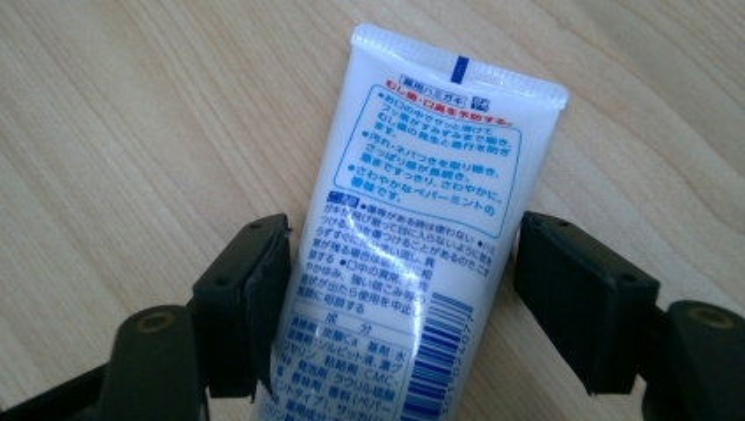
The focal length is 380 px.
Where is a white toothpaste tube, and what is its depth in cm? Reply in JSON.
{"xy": [445, 118], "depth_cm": 9.9}
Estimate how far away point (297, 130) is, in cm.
11.2
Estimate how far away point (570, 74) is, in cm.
11.3
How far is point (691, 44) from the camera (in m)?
0.114
